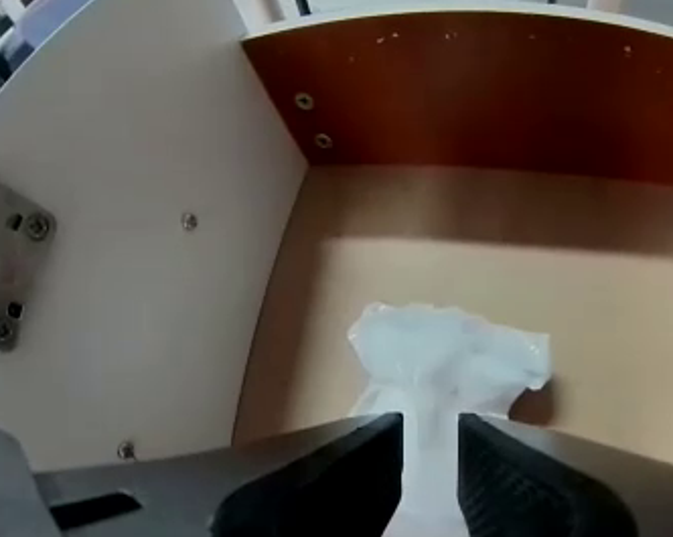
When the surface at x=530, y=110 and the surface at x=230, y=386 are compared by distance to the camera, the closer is the surface at x=530, y=110.
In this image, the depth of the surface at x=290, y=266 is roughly 195 millimeters.
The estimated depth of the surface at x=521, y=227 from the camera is 149 millimeters.
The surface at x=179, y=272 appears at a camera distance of 134 millimeters.
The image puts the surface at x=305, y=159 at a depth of 218 millimeters.
